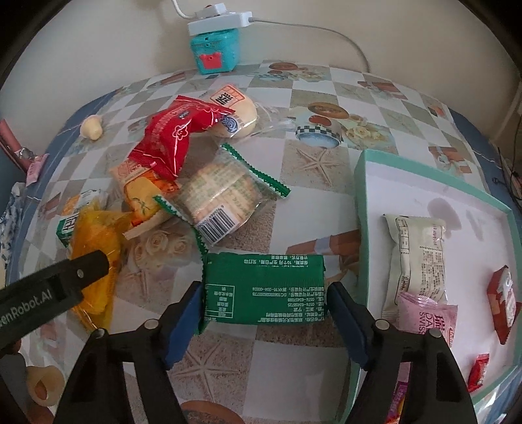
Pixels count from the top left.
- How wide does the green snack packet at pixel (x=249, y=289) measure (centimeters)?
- about 4 centimeters
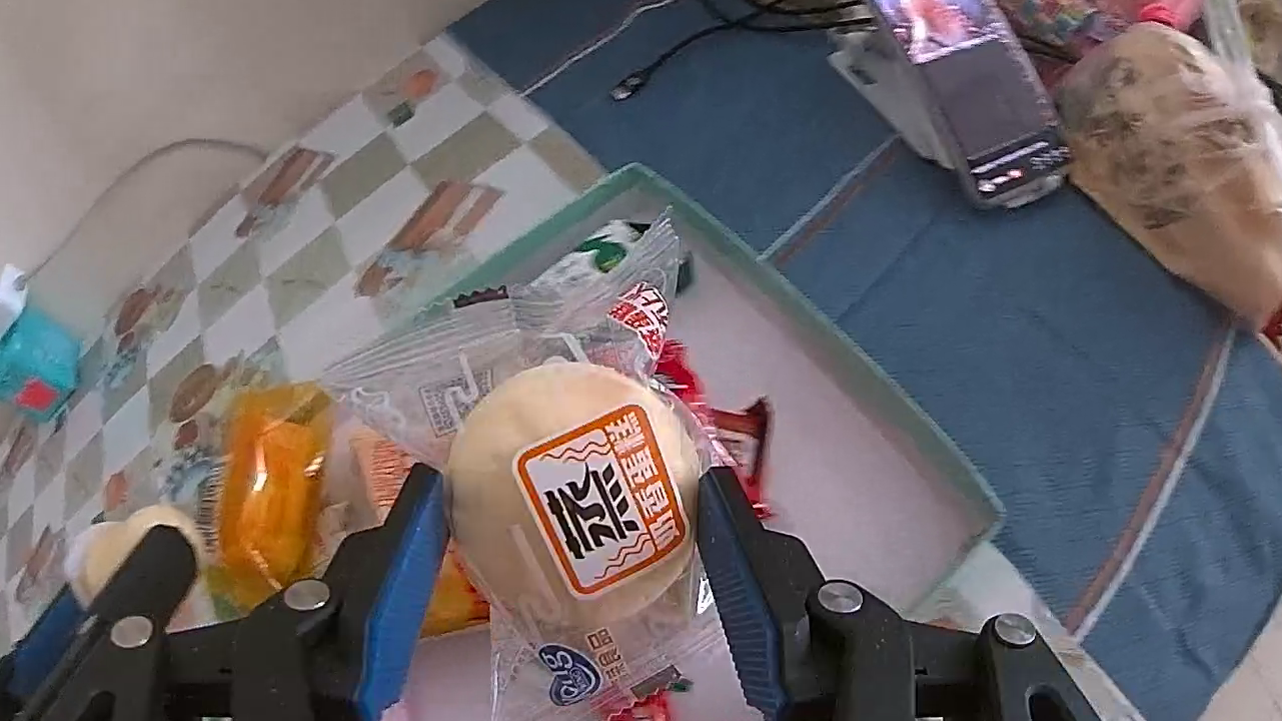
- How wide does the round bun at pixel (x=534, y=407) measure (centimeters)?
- about 5 centimeters
